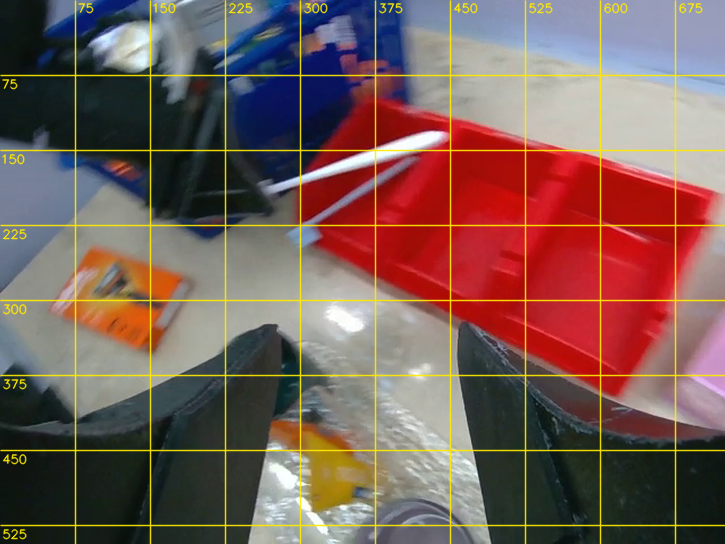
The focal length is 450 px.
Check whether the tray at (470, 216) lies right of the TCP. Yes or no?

Yes

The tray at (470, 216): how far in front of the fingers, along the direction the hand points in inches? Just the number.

11.3

